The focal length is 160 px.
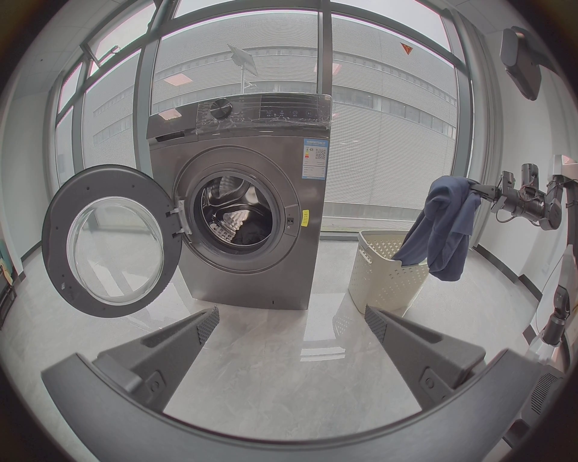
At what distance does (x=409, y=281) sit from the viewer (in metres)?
0.564

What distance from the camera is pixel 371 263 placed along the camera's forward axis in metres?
0.579

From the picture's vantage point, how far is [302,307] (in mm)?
683

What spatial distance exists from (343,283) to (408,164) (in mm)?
1187

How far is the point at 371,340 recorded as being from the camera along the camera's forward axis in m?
0.540

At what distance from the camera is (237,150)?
40.0cm

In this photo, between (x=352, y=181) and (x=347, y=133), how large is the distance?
0.379 m

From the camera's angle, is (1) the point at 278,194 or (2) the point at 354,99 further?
(2) the point at 354,99

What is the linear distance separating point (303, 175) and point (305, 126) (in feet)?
0.434

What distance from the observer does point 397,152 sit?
41.95 inches

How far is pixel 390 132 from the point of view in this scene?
3.269ft

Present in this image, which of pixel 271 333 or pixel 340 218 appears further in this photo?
pixel 340 218

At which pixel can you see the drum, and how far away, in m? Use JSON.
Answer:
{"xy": [250, 231], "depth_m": 0.651}

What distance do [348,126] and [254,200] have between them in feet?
3.124

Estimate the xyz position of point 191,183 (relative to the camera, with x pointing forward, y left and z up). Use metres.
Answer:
(0.449, 0.317, 0.154)

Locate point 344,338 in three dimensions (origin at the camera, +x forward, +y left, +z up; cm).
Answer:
(56.7, -24.1, -46.7)

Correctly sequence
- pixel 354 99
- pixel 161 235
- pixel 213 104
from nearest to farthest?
pixel 213 104, pixel 161 235, pixel 354 99

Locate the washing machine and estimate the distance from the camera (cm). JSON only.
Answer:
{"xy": [252, 211], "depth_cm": 66.0}

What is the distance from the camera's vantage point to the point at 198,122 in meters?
0.350

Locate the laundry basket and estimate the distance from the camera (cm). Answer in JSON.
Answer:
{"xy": [386, 273], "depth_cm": 53.2}
